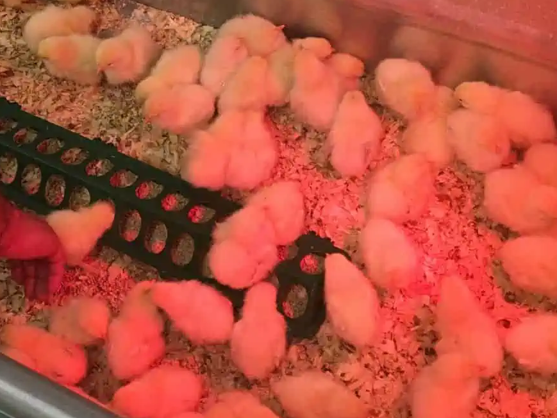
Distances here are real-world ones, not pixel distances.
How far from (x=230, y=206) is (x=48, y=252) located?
297 millimetres

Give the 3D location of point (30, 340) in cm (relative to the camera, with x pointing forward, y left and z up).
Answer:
(137, 37, -19)

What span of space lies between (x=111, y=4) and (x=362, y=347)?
79 centimetres

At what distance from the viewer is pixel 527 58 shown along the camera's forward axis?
4.92ft

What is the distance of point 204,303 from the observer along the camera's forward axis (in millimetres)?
1384

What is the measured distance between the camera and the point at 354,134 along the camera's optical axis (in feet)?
4.92

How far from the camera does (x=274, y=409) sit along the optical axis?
4.66 feet

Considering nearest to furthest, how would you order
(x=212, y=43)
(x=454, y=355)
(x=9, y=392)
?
(x=9, y=392), (x=454, y=355), (x=212, y=43)

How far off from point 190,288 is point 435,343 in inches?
14.9

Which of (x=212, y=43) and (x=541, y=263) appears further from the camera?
(x=212, y=43)

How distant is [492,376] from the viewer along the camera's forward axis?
1.41m

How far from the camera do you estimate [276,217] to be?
56.9 inches

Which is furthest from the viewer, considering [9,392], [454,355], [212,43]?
[212,43]

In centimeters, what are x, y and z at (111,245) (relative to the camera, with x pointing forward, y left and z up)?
(149, 27, -6)

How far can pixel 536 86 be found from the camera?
5.09 feet

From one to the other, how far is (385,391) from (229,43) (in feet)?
2.00

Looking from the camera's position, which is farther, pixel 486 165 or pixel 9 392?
pixel 486 165

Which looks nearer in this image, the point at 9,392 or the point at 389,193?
the point at 9,392

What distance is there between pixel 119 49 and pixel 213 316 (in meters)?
0.48

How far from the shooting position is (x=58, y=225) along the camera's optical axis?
144 centimetres

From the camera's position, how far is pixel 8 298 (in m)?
1.48

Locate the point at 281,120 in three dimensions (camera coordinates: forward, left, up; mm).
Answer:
(1613, -4, 151)

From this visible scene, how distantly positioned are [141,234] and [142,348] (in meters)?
0.20
